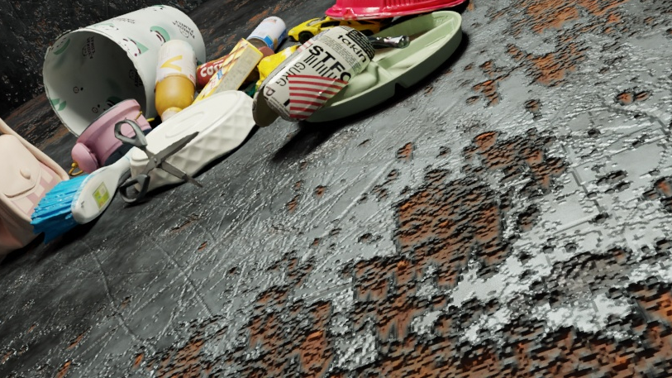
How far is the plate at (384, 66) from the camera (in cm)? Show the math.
Opposite edges: (306, 120), (461, 33)
Actual span ≈ 21.3 cm
Span in pixels = √((461 - 306)² + (120 - 33)²) = 178 px
Focal length ≈ 760 px
Distance = focal length · actual span / span in pixels = 760 · 21.3 / 178 = 90.9 cm
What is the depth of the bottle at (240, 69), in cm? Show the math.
Opposite edges: (196, 98), (270, 49)
Actual span ≈ 15.1 cm
Span in pixels = √((270 - 196)² + (98 - 49)²) = 89 px
Distance = focal length · actual span / span in pixels = 760 · 15.1 / 89 = 128.9 cm
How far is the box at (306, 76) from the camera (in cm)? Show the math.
Opposite edges: (256, 124), (361, 33)
Actual span ≈ 16.0 cm
Span in pixels = √((361 - 256)² + (124 - 33)²) = 139 px
Distance = focal length · actual span / span in pixels = 760 · 16.0 / 139 = 87.5 cm
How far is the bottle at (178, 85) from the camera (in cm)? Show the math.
Opposite edges: (176, 39), (171, 116)
Actual span ≈ 13.0 cm
Span in pixels = √((176 - 171)² + (116 - 39)²) = 77 px
Distance = focal length · actual span / span in pixels = 760 · 13.0 / 77 = 128.3 cm
